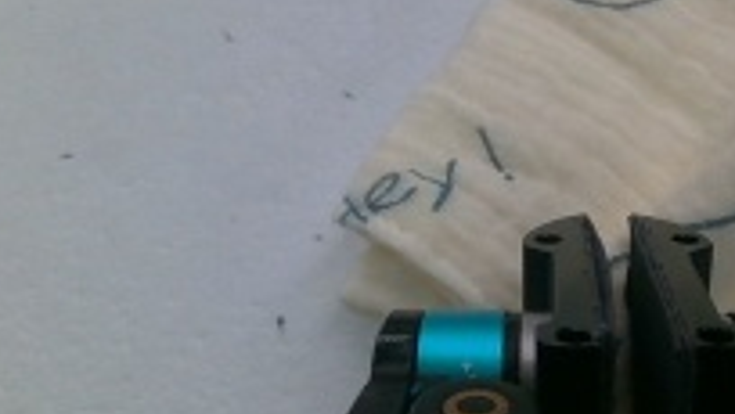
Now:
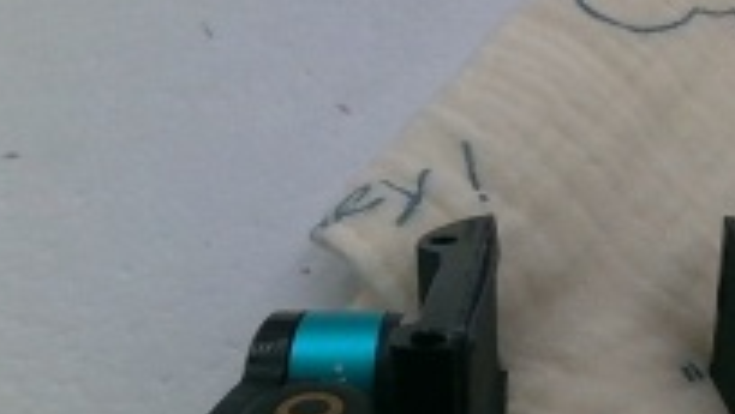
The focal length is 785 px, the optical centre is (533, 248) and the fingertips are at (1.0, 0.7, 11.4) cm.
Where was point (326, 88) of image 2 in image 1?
[332, 78]
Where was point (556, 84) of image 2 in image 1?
[553, 64]
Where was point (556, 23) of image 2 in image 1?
[544, 11]
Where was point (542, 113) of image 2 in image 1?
[544, 90]
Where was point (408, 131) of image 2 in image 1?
[419, 116]
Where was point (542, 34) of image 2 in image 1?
[532, 21]
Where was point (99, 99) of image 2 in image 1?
[138, 102]
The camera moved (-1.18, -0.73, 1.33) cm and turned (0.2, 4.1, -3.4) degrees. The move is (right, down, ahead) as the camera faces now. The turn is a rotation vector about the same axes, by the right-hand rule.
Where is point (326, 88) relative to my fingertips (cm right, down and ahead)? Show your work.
Match in image 1: (332, 78)
Lens distortion: small
Without the rotation = (332, 78) rotated by (-0.2, -4.1, 3.4) degrees = (282, 64)
Shift in x = 282 - 326 = -44 px
Pixels from centre = 282 - 533 = -251 px
Depth = (focal length · move right - pixels from centre · move ahead) / shift = (785 · (-1.18) - (-251) · 1.33) / (-44) = (-926.3 - (-333.83)) / (-44) = -592.47 / (-44) = 13.5 cm
Right of the camera = (x - centre x) · depth / focal length = (326 - 533) · 13.5 / 785 = -3.6 cm
Down from the camera = (y - centre y) · depth / focal length = (88 - 248) · 13.5 / 785 = -2.8 cm
Offset = (right, down, depth) - fingertips = (-3.6, -2.8, 13.5) - (1.0, 0.7, 11.4) = (-4.6, -3.5, 2.1) cm
Would the fingertips close on that exact spot? no
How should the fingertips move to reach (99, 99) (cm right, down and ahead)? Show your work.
Match in image 1: (138, 102)
Lens distortion: small
Without the rotation = (138, 102) rotated by (-0.2, -4.1, 3.4) degrees = (75, 73)
Shift in y = 73 - 99 = -26 px
Pixels from centre = 73 - 248 = -175 px
Depth = (focal length · move down - pixels from centre · move ahead) / shift = (785 · (-0.73) - (-175) · 1.33) / (-26) = (-573.05 - (-232.75)) / (-26) = -340.3 / (-26) = 13.1 cm
Right of the camera = (x - centre x) · depth / focal length = (99 - 533) · 13.1 / 785 = -7.2 cm
Down from the camera = (y - centre y) · depth / focal length = (99 - 248) · 13.1 / 785 = -2.5 cm
Offset = (right, down, depth) - fingertips = (-7.2, -2.5, 13.1) - (1.0, 0.7, 11.4) = (-8.2, -3.2, 1.7) cm
Would the fingertips close on that exact spot? no
